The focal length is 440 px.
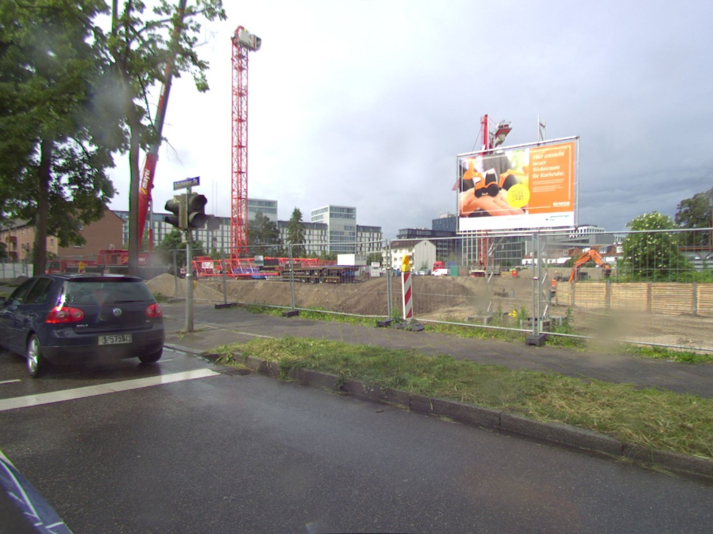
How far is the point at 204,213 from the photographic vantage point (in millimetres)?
9938

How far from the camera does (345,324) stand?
10.7 metres

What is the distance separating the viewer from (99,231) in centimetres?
7424

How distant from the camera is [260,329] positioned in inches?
408

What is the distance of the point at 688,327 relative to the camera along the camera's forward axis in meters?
26.7

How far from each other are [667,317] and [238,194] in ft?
219

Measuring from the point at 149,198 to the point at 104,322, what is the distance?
6261 cm

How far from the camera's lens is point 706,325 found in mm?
27402

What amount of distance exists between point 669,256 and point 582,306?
26.2 feet

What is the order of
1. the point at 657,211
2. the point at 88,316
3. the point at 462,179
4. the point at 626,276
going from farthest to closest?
1. the point at 626,276
2. the point at 657,211
3. the point at 462,179
4. the point at 88,316

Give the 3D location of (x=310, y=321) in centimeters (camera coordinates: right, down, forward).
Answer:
(-120, 137, 1167)

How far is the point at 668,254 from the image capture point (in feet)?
119

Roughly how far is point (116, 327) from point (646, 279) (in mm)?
41707

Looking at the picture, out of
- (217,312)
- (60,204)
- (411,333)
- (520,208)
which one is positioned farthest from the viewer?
(60,204)

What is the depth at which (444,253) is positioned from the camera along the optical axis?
9.38m

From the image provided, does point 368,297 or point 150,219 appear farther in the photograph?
point 150,219

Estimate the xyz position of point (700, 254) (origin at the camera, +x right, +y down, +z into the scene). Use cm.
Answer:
(3257, -111, 4105)

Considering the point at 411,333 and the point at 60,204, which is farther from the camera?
the point at 60,204

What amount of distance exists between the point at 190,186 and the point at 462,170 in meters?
6.86

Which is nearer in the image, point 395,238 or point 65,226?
point 395,238

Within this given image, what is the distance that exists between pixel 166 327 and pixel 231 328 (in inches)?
160

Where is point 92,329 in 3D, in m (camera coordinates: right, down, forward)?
(-3.35, 0.77, 5.76)

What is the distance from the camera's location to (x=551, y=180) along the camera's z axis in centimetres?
1043
